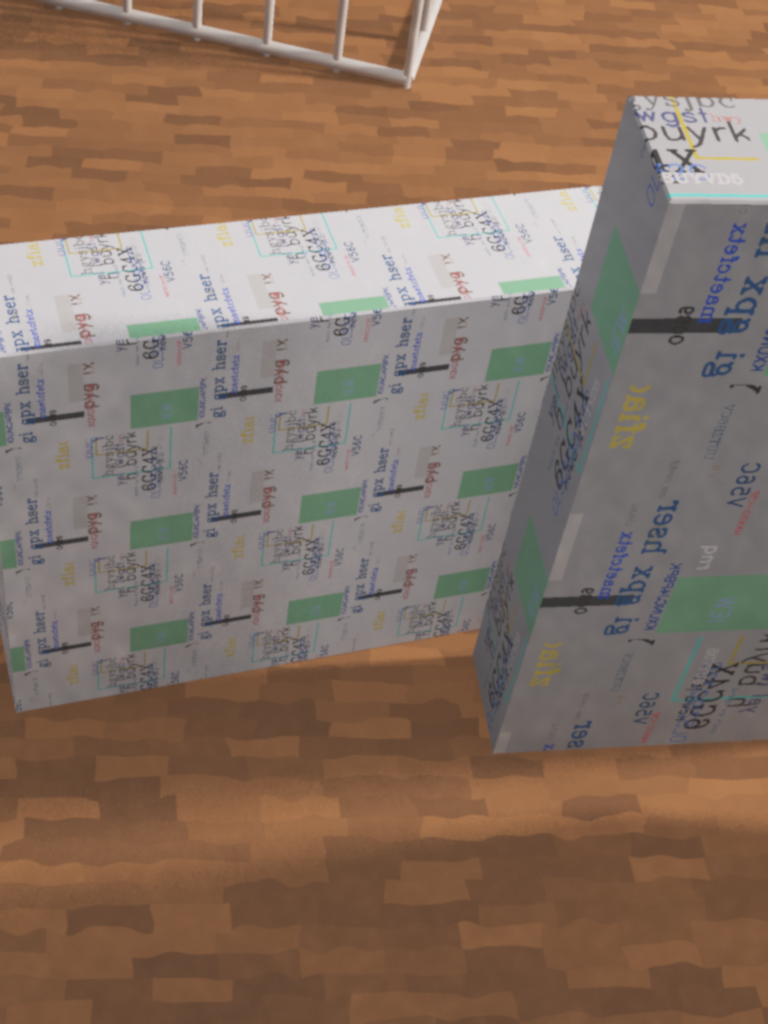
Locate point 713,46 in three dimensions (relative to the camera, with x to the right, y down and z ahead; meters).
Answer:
(0.221, -0.312, 1.061)

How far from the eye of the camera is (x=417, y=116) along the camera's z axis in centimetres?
96.7

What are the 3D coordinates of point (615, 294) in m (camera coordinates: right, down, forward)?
(0.073, -0.069, 0.500)

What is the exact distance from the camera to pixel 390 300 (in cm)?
54.5

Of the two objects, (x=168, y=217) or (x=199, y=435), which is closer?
(x=199, y=435)

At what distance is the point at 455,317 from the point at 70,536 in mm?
162

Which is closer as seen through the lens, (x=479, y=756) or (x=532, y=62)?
(x=479, y=756)

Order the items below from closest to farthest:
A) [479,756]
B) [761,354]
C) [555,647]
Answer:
1. [761,354]
2. [555,647]
3. [479,756]

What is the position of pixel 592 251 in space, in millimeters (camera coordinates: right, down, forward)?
(69, -86, 522)

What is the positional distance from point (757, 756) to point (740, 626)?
0.092 m

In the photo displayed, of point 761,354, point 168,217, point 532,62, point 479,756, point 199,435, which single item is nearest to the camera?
point 761,354

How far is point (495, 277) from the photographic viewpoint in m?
0.560

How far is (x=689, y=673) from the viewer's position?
2.110 ft

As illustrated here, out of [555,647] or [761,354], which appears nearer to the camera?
[761,354]

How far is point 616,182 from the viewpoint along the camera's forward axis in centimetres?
49.6

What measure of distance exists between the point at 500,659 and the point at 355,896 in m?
0.113

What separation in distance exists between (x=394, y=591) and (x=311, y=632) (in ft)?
0.131

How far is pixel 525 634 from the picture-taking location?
0.615 m

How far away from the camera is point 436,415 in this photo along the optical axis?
592 millimetres

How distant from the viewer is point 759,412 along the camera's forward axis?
1.726 feet

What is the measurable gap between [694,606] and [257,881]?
201 millimetres

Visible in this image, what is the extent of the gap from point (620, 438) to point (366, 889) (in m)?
0.216

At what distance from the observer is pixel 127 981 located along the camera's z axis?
0.586 metres
